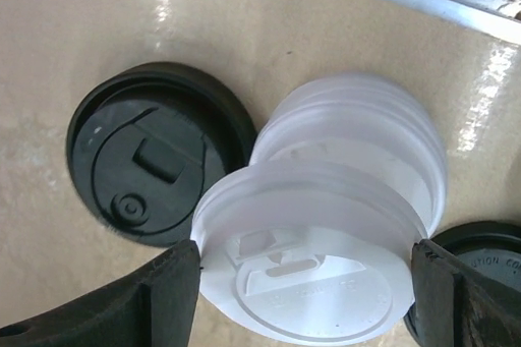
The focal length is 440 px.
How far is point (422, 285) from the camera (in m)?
0.137
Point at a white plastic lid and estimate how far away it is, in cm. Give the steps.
Position in the image: (306, 231)
Opposite edges: (193, 234), (409, 268)
Size in the image = sqrt((409 - 193)^2 + (268 - 234)^2) = 219 px
True size ≈ 7.1 cm
Depth = focal length * true size / size in the image = 440 * 7.1 / 219 = 14.3 cm
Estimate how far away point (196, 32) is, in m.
0.207
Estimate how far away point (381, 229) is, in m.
0.137
